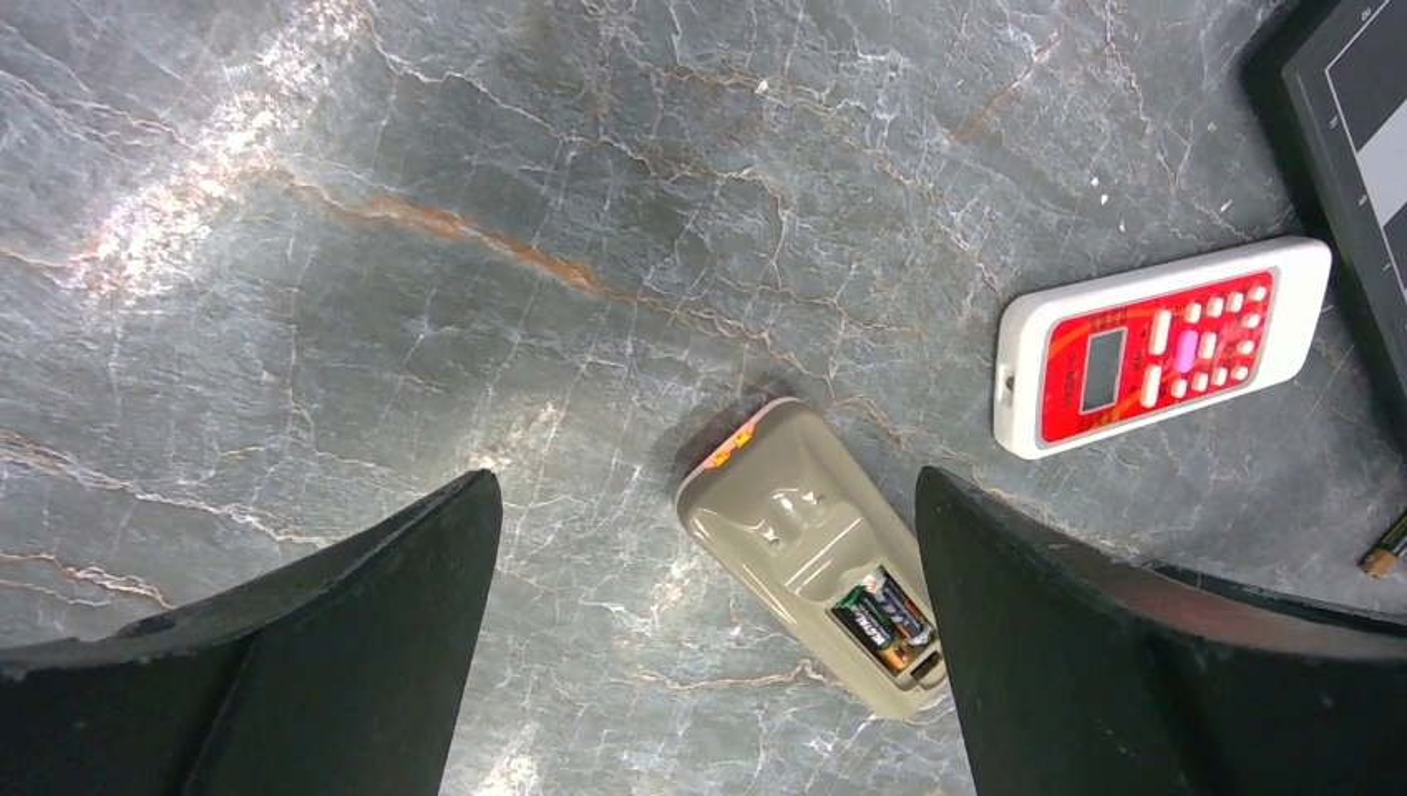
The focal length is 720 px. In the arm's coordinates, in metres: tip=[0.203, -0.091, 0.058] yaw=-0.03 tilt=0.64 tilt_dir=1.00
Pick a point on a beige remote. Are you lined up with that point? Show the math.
Beige remote: at (798, 531)
Going straight down, the gripper lands at: (639, 409)
Offset right in the picture ≈ 0.037 m
Offset up in the picture ≈ -0.032 m
Picture right, in the arm's axes = (cos(yaw), sin(yaw)) = (cos(-0.03), sin(-0.03)) = (1.000, -0.030)
Picture up, in the arm's axes = (-sin(yaw), cos(yaw)) = (0.030, 1.000)
Move = offset right × picture right + offset up × picture up = 0.037 × (1.000, -0.030) + (-0.032) × (0.030, 1.000) = (0.036, -0.033) m
Goal = tip + move = (0.203, -0.091) + (0.036, -0.033) = (0.239, -0.124) m
Distance to move = √(0.036² + (-0.033)²) = 0.049 m
Lined up (within 0.02 m)? 0.049 ≥ 0.02, so no
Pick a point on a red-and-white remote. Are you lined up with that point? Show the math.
Red-and-white remote: at (1162, 340)
Going straight down, the gripper lands at: (639, 409)
Offset right in the picture ≈ 0.168 m
Offset up in the picture ≈ 0.008 m
Picture right, in the arm's axes = (cos(yaw), sin(yaw)) = (cos(-0.03), sin(-0.03)) = (1.000, -0.030)
Picture up, in the arm's axes = (-sin(yaw), cos(yaw)) = (0.030, 1.000)
Move = offset right × picture right + offset up × picture up = 0.168 × (1.000, -0.030) + 0.008 × (0.030, 1.000) = (0.168, 0.003) m
Goal = tip + move = (0.203, -0.091) + (0.168, 0.003) = (0.371, -0.088) m
Distance to move = √(0.168² + 0.003²) = 0.168 m
Lined up (within 0.02 m)? 0.168 ≥ 0.02, so no
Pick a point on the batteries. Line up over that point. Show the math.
Batteries: at (883, 616)
Going straight down, the gripper lands at: (639, 409)
Offset right in the picture ≈ 0.071 m
Offset up in the picture ≈ -0.073 m
Picture right, in the arm's axes = (cos(yaw), sin(yaw)) = (cos(-0.03), sin(-0.03)) = (1.000, -0.030)
Picture up, in the arm's axes = (-sin(yaw), cos(yaw)) = (0.030, 1.000)
Move = offset right × picture right + offset up × picture up = 0.071 × (1.000, -0.030) + (-0.073) × (0.030, 1.000) = (0.069, -0.075) m
Goal = tip + move = (0.203, -0.091) + (0.069, -0.075) = (0.272, -0.166) m
Distance to move = √(0.069² + (-0.075)²) = 0.102 m
Lined up before the move (within 0.02 m)? 0.102 ≥ 0.02, so no
